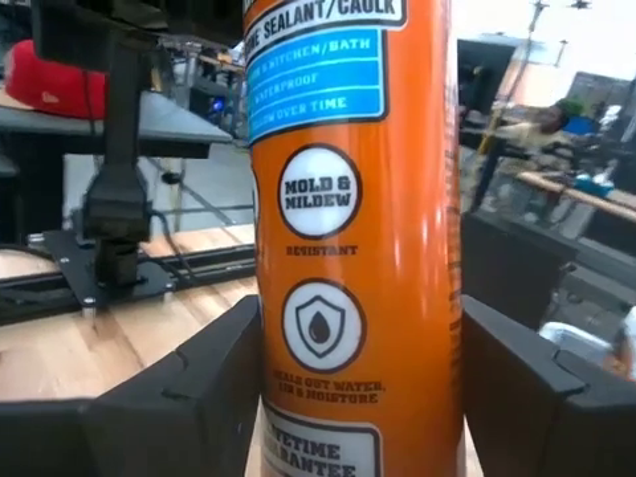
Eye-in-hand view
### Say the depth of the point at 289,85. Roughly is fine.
8 centimeters.

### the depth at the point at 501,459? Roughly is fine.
8 centimeters.

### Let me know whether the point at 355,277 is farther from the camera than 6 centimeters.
Yep.

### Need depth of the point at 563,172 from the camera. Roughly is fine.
274 centimeters.

